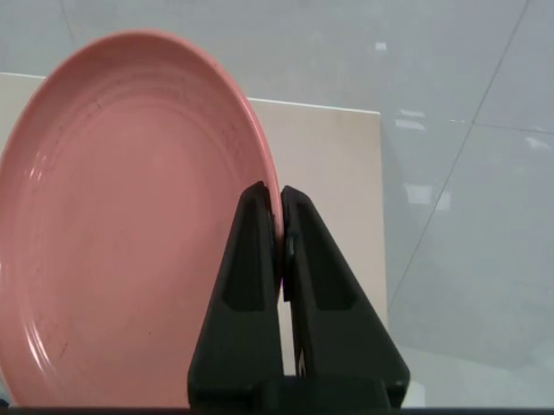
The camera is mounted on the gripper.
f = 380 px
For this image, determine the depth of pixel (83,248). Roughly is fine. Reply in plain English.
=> The z-distance from the camera to pixel (83,248) is 19 centimetres.
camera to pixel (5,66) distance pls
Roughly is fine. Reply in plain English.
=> The depth of pixel (5,66) is 82 centimetres.
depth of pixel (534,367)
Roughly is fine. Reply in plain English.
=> Seen from the camera, pixel (534,367) lies at a depth of 116 centimetres.
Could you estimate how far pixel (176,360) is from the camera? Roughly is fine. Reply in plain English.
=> The z-distance from the camera to pixel (176,360) is 15 centimetres.
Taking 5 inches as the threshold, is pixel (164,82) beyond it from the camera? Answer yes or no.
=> yes
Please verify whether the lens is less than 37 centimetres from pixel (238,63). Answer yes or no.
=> no
